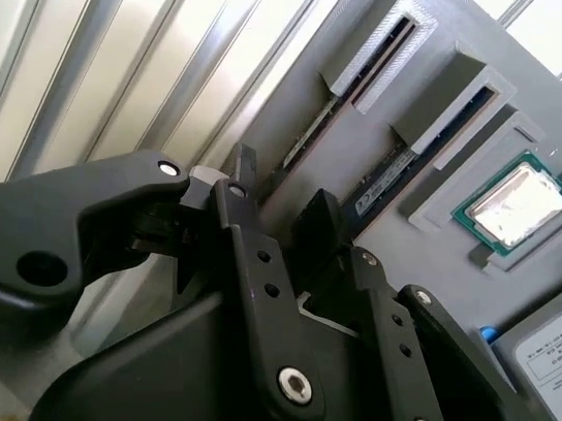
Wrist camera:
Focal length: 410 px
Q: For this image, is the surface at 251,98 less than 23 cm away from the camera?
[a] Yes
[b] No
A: a
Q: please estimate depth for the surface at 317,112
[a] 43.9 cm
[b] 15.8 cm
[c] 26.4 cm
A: b
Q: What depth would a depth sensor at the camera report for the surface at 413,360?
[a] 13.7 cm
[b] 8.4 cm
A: b
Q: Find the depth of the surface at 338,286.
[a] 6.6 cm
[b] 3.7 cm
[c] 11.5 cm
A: c
